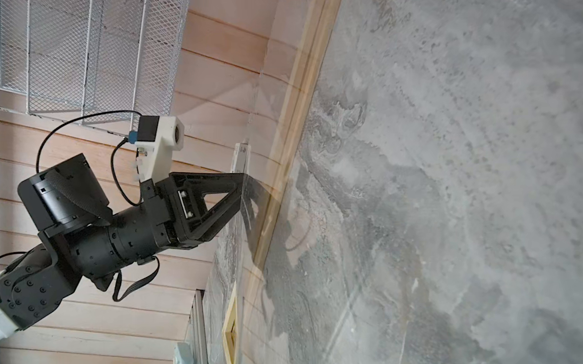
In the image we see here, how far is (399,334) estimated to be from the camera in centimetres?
16.7

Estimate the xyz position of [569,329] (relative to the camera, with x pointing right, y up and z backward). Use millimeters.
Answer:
(84, -44, -112)

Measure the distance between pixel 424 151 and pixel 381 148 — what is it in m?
0.034

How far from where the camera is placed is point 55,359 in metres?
0.632

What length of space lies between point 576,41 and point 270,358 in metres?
0.279

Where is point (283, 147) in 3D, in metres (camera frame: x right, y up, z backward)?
(-0.012, 0.035, -0.364)

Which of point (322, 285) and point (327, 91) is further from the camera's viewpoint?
point (327, 91)

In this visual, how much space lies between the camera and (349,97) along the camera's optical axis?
25.8 cm

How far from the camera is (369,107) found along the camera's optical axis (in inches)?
9.13

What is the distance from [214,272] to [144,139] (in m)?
0.307

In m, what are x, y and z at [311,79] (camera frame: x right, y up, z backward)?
(0.015, 0.094, -0.332)

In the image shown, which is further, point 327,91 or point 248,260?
point 248,260

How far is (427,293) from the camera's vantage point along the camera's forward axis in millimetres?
158

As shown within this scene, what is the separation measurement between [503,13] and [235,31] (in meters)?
0.471

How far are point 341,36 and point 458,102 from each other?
0.491 ft

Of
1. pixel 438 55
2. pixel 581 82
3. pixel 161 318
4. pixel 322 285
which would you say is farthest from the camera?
pixel 161 318

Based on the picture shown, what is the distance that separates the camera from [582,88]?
126 mm

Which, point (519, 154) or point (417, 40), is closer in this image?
point (519, 154)

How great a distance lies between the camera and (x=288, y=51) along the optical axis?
0.411 metres

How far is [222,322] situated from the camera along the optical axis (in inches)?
17.88

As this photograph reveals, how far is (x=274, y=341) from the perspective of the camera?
0.288 m

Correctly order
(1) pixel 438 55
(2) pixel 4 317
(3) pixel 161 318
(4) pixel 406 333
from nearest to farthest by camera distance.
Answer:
(4) pixel 406 333 < (1) pixel 438 55 < (2) pixel 4 317 < (3) pixel 161 318

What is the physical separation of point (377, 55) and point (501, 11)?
0.274 feet
